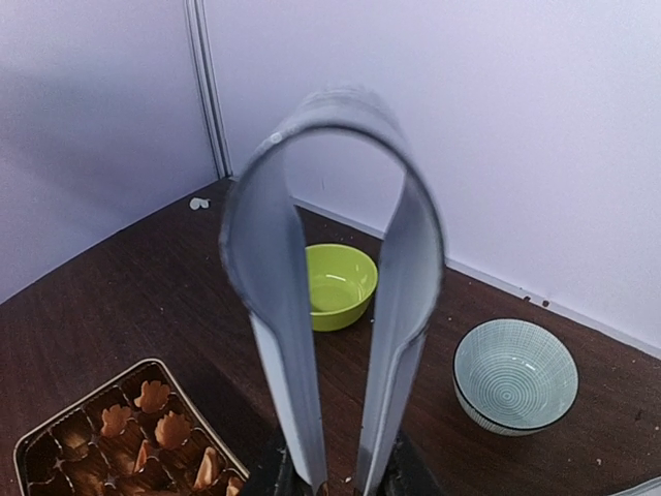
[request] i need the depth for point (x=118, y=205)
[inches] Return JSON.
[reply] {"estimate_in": 24.1}
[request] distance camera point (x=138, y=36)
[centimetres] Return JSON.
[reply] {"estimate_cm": 51.4}
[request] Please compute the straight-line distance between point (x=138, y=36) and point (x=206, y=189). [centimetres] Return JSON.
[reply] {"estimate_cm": 35.0}
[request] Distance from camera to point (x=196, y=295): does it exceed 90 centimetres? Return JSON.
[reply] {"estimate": false}
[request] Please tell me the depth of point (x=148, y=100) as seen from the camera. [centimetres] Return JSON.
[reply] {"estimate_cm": 58.7}
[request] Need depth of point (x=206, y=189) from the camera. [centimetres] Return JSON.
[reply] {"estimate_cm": 69.2}
